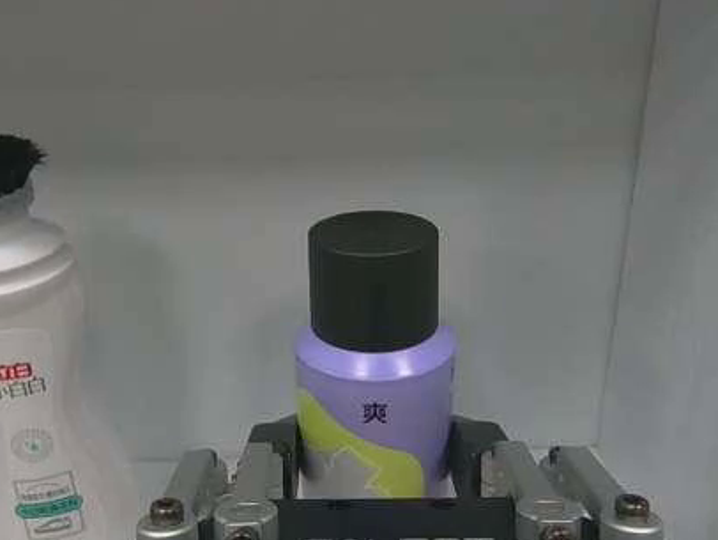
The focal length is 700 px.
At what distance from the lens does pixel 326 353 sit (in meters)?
0.196

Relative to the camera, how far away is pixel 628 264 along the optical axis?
10.27 inches

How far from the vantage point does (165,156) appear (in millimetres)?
243

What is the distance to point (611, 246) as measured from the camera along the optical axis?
0.861ft

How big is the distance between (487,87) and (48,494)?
0.193 m

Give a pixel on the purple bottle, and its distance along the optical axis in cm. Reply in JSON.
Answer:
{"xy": [374, 356], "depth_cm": 19.1}

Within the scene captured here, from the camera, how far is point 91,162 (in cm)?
24.3

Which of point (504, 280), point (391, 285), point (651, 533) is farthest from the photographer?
point (504, 280)

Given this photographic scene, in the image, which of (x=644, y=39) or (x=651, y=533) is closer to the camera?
(x=651, y=533)

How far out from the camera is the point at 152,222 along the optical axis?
0.829 feet

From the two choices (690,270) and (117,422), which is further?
(117,422)

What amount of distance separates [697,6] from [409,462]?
0.158 metres

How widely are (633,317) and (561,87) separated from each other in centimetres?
8.7

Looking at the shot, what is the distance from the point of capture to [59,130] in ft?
0.781

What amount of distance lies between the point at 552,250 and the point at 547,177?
0.028 metres

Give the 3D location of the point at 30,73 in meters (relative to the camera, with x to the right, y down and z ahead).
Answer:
(-0.110, -0.066, 0.230)

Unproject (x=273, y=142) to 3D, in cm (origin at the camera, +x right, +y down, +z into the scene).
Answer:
(-3.0, -4.4, 24.3)

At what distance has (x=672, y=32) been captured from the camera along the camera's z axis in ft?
0.730
